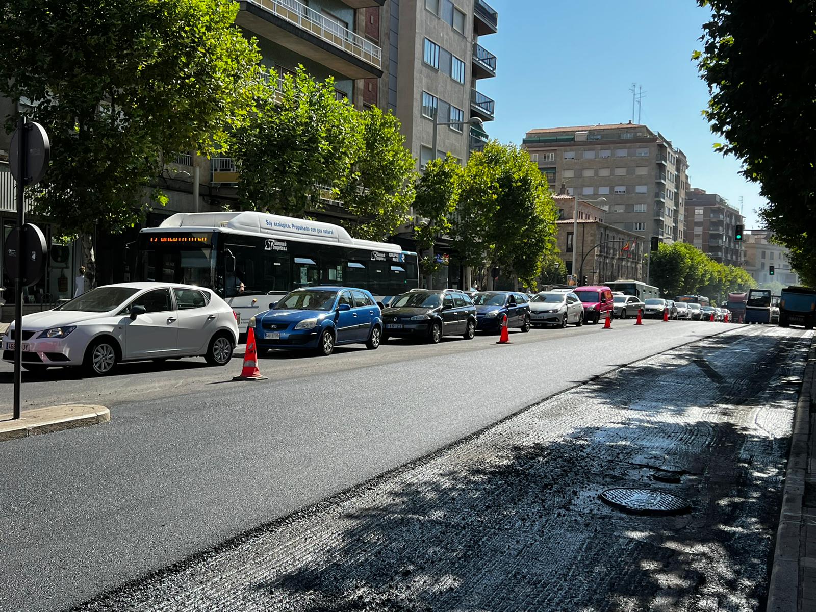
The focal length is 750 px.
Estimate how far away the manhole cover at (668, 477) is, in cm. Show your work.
Edge pixels: (652, 474), (680, 479)
Physical size ≈ 23.3 cm
Apparent size = √((680 - 652)² + (479 - 474)²) = 28 px
Depth = focal length × physical size / apparent size = 750 × 23.3 / 28 = 624.1 cm
